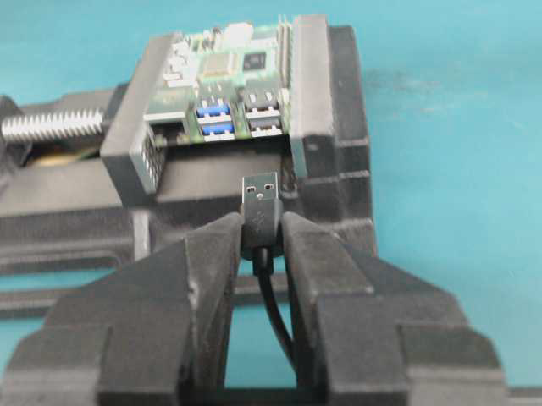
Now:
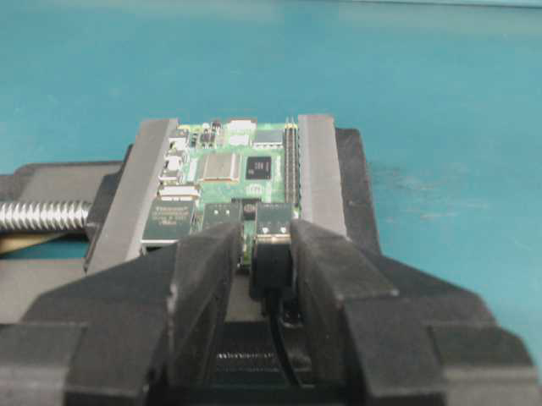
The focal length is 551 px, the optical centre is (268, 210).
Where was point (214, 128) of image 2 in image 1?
[214, 34]
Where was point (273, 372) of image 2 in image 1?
hidden
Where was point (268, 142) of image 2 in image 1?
[264, 40]
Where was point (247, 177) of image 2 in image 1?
[243, 69]
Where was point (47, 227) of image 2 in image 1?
[71, 135]
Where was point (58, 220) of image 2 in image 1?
[80, 127]
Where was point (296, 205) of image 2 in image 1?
[288, 86]
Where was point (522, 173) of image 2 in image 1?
[523, 64]
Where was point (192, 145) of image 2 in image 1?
[194, 49]
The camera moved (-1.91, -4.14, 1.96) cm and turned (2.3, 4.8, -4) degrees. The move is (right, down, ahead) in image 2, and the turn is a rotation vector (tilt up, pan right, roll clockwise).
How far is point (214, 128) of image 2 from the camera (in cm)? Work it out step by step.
Same point in image 1: (214, 34)
Lens distortion: small
Without the rotation = (214, 34) rotated by (-2.3, -4.8, 4) degrees = (180, 51)
Parallax in y = 51 - 128 = -77 px
Pixels from centre = 51 - 210 = -159 px
Depth = (focal length · move down - pixels from centre · move ahead) / parallax = (551 · (-4.14) - (-159) · 1.96) / (-77) = (-2281.14 - (-311.64)) / (-77) = -1969.5 / (-77) = 25.6 cm
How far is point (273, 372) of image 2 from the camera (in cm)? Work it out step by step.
Same point in image 1: hidden, so can't triangulate
Depth by eye ≈ 21.6 cm
